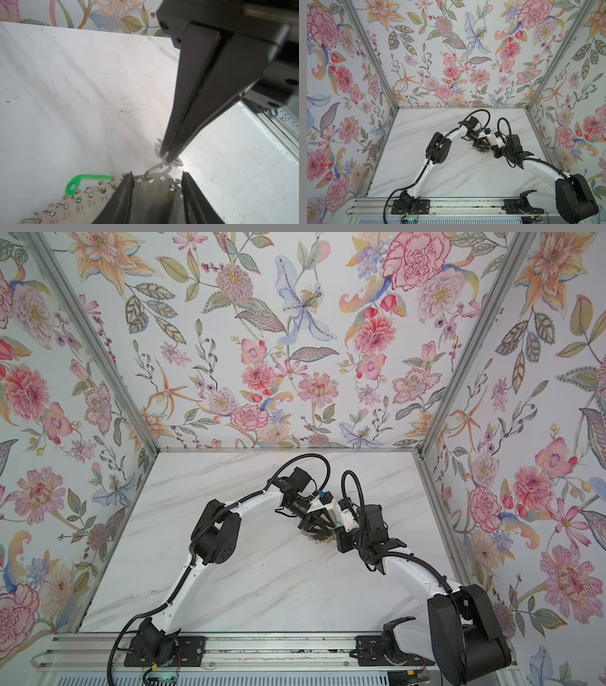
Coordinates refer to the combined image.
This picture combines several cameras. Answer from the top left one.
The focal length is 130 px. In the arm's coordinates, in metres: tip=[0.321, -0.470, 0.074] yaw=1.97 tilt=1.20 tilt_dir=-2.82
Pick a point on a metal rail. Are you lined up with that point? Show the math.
Metal rail: pixel (295, 135)
Spot straight below the gripper: (154, 184)
Error right in the image ≈ 0.330 m
Error up in the image ≈ 0.116 m
Image right, in the arm's axes = (cos(yaw), sin(yaw)) = (cos(1.97), sin(1.97)) = (-0.389, 0.921)
Image up, in the arm's axes = (-sin(yaw), cos(yaw)) = (-0.921, -0.389)
Move = error right × image right + error up × image up = 0.330 × (-0.389, 0.921) + 0.116 × (-0.921, -0.389) = (-0.235, 0.259) m
New position = tip + move = (0.321, -0.470) + (-0.235, 0.259) = (0.086, -0.211) m
Distance to move = √((-0.235)² + 0.259²) = 0.350 m
Lined up (within 0.02 m)? 0.350 ≥ 0.02, so no
